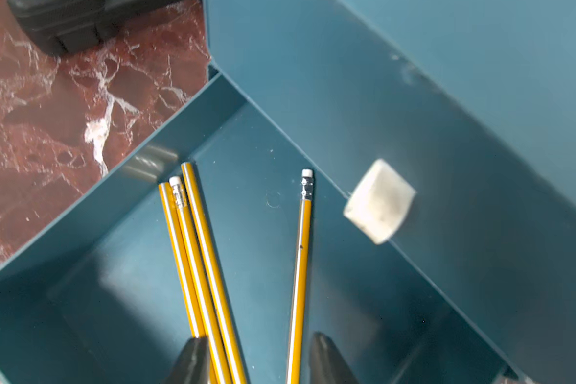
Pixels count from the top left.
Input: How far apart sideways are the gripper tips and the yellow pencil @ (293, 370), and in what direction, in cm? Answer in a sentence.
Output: To line the gripper up with the yellow pencil @ (293, 370), it needs to move 1.9 cm to the right.
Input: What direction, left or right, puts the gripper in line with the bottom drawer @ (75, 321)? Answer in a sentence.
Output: The side of the gripper that the bottom drawer @ (75, 321) is on is the left.
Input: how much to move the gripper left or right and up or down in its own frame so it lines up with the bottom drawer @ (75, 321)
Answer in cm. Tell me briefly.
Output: Shift 10.6 cm to the left and 7.2 cm down.
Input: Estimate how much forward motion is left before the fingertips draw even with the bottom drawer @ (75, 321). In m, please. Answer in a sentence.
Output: In the gripper's forward direction, the gap from the tips to the bottom drawer @ (75, 321) measures 0.069 m.
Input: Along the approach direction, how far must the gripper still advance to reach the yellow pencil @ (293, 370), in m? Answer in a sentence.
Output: Counting only the direction the gripper points, the yellow pencil @ (293, 370) is ahead of the jaw tips by 0.056 m.
